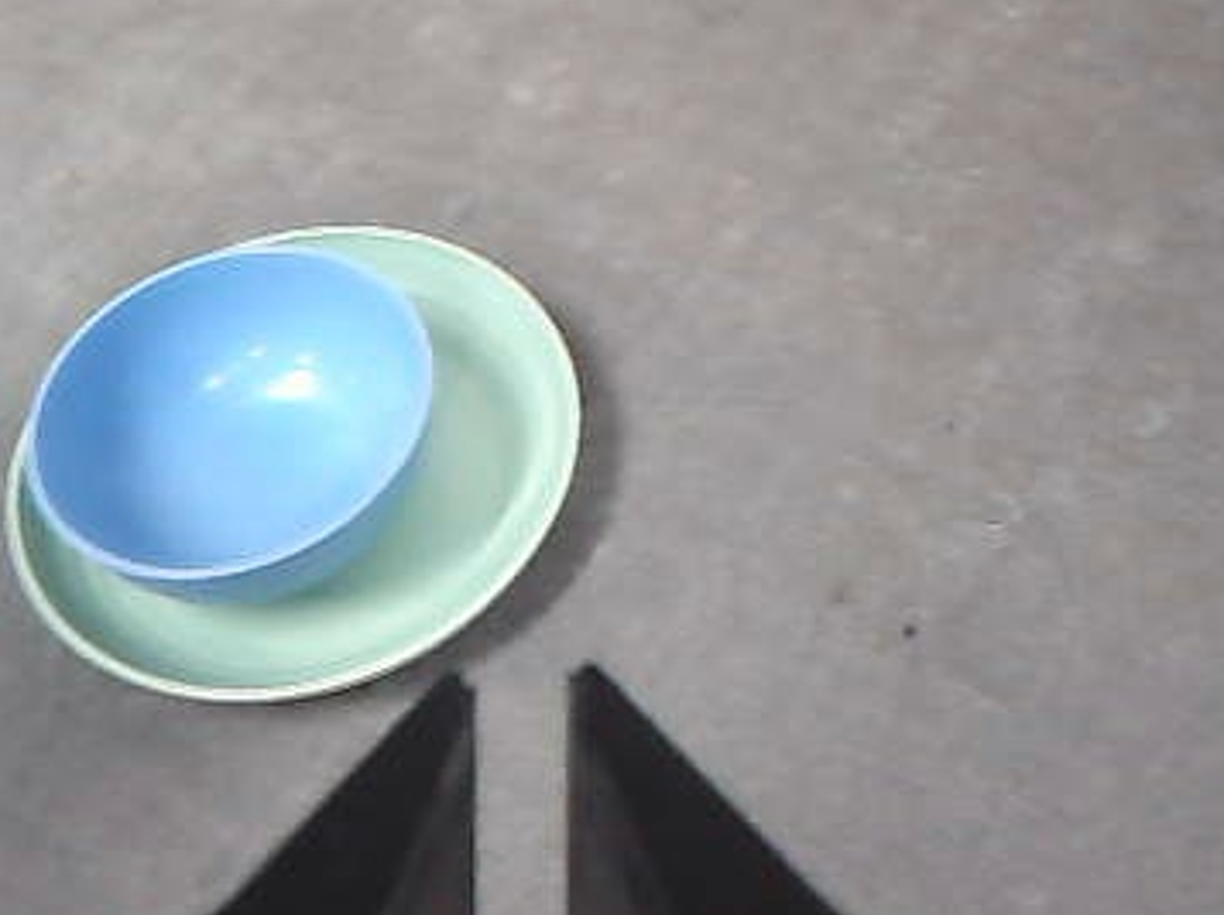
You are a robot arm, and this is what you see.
Question: I'd like to know the width of the bowl @ [234, 423]. [mm]
Answer: Approximately 129 mm

Question: At what distance from the camera does the plate @ [509, 443] appear in mm?
Answer: Approximately 545 mm

